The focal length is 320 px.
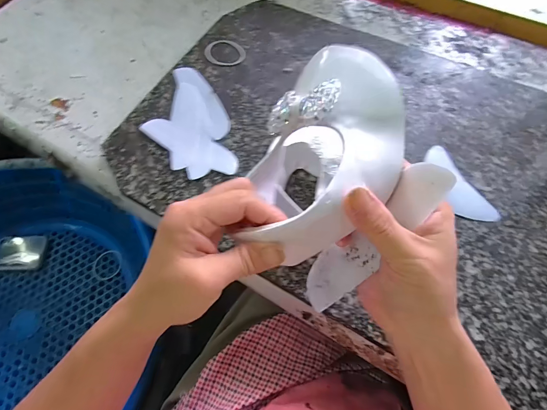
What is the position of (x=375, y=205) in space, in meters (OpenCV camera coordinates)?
(0.056, 0.000, 0.179)

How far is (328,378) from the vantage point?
1.256 feet

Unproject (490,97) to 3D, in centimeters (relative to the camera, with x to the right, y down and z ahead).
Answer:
(27.5, -13.8, 42.2)

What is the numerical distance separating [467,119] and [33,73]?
611 mm

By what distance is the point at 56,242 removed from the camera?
0.613 metres

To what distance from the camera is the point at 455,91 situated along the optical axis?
42.8cm

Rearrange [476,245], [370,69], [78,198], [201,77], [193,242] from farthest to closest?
[78,198], [201,77], [476,245], [370,69], [193,242]

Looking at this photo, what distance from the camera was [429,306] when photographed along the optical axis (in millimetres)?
182

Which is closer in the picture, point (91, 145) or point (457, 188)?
point (457, 188)

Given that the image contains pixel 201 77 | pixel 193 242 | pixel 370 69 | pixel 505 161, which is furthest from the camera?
pixel 201 77

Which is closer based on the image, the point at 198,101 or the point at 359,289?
the point at 359,289

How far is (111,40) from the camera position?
1.625 feet

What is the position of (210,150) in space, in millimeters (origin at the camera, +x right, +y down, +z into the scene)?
(-78, -68, 391)

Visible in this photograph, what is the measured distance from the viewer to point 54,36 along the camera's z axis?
1.635 ft

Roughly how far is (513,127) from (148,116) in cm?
45.4

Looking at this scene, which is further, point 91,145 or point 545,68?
point 545,68

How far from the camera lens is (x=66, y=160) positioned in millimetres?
416

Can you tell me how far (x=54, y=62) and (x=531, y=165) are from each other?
2.153 ft

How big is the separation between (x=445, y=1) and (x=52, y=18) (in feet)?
2.110

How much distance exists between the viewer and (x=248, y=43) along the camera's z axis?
468 millimetres

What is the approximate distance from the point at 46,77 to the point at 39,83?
0.014 m

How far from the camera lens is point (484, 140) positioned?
1.299 feet

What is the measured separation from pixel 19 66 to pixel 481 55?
0.691m
